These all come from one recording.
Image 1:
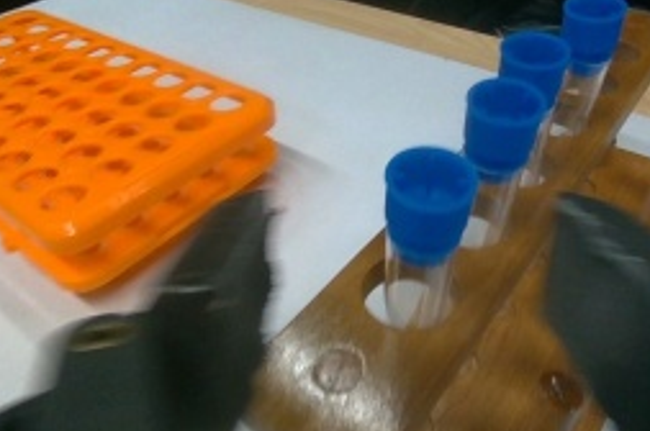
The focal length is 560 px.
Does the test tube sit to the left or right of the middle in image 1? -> right
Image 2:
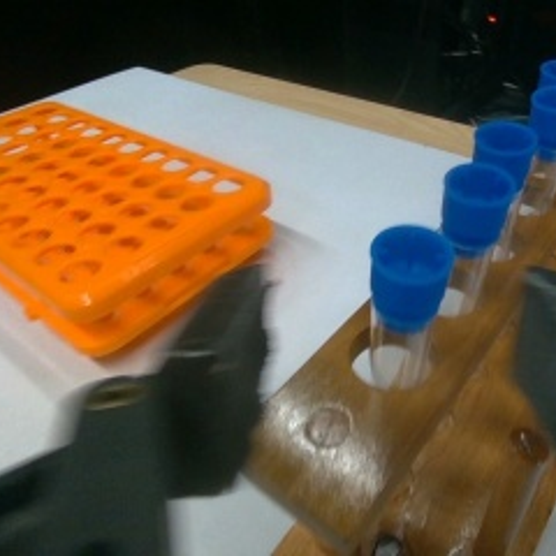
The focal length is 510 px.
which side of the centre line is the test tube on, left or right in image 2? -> right
